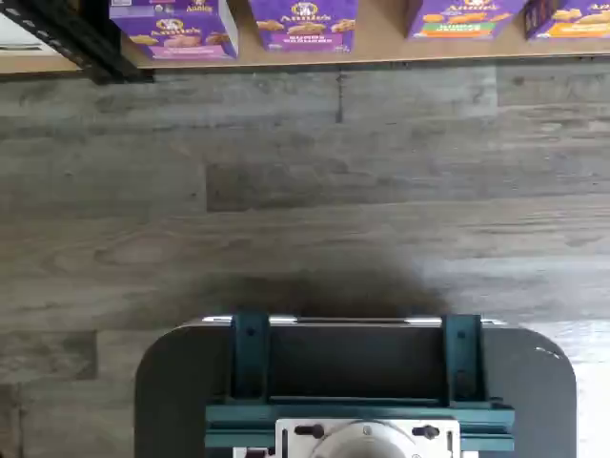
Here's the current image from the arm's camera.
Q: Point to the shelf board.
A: (381, 50)
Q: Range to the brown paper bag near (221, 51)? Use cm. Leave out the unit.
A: brown paper bag not found
